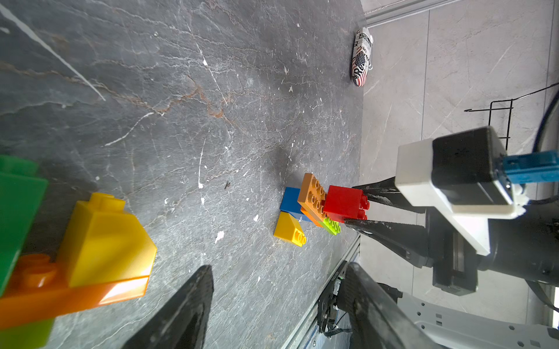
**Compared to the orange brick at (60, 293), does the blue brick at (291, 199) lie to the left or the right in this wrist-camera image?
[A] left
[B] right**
B

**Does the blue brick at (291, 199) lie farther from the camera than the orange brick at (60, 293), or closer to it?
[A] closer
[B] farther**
B

